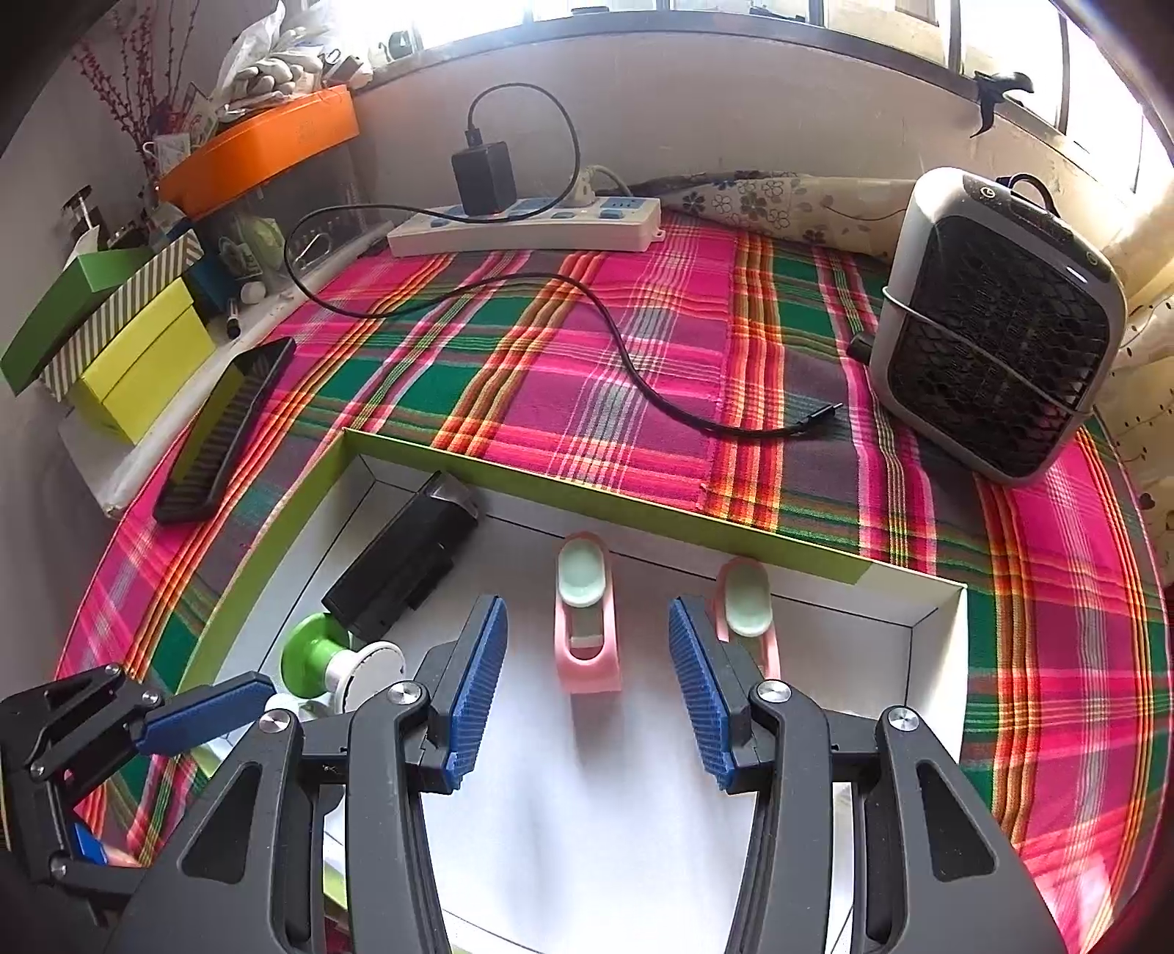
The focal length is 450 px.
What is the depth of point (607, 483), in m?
0.183
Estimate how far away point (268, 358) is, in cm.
26.8
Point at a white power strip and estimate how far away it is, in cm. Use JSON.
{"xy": [621, 223], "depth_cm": 30.0}
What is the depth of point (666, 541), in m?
0.143
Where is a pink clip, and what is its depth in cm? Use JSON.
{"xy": [585, 657], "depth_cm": 12.5}
